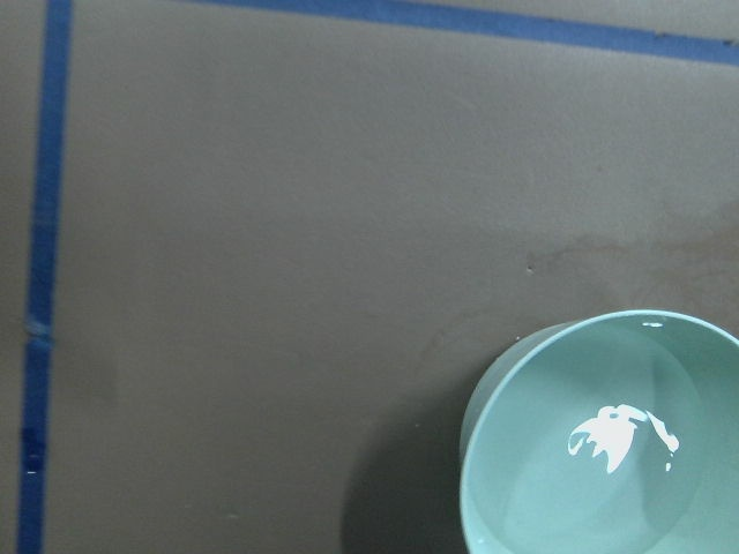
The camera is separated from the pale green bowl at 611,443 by 22 centimeters.
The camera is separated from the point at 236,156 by 20 centimeters.
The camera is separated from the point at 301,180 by 21 centimeters.
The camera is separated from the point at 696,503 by 21 centimeters.
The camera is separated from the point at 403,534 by 22 centimeters.
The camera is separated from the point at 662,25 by 22 centimeters.
